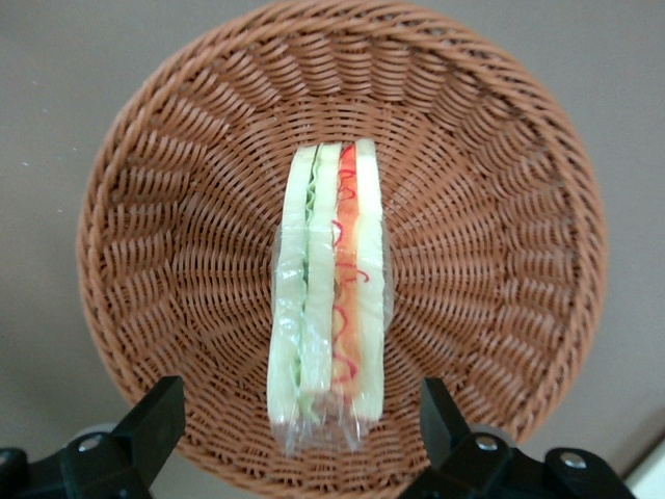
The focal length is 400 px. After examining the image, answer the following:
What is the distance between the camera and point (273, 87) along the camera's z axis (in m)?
0.232

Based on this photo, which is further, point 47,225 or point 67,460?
point 47,225

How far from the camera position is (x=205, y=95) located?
218 millimetres

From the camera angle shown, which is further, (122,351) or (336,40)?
(122,351)

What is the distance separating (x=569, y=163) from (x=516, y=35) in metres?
0.097

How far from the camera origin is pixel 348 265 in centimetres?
17.9

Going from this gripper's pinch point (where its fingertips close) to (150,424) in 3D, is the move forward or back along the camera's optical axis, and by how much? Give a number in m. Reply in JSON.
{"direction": "back", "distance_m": 0.043}

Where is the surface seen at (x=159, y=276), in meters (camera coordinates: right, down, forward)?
(-0.114, 0.014, 0.261)

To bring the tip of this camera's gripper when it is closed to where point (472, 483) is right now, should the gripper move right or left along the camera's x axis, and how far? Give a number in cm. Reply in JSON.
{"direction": "right", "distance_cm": 4.2}

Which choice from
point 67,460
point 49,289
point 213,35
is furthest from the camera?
point 49,289

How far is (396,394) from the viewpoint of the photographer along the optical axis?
0.282m

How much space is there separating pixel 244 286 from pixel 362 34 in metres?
0.164

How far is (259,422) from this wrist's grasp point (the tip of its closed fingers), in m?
0.136

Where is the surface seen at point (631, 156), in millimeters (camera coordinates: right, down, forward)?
(191, -64, 259)

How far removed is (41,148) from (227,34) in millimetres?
163

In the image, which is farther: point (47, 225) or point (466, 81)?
point (47, 225)

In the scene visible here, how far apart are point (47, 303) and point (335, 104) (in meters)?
0.248

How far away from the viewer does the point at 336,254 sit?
181 mm

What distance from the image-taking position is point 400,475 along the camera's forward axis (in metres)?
0.254

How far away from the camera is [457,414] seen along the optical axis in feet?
0.398

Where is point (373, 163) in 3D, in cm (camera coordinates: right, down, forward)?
(2.0, -4.8, 21.1)

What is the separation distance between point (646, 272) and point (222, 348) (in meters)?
0.296

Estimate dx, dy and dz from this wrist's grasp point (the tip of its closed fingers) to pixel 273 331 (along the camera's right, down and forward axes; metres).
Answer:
(-0.014, -0.020, 0.006)

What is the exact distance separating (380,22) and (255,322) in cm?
19.2

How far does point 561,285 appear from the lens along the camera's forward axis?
227 millimetres

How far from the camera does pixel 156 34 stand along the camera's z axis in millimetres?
251

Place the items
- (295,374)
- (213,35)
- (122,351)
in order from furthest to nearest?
(122,351) → (213,35) → (295,374)
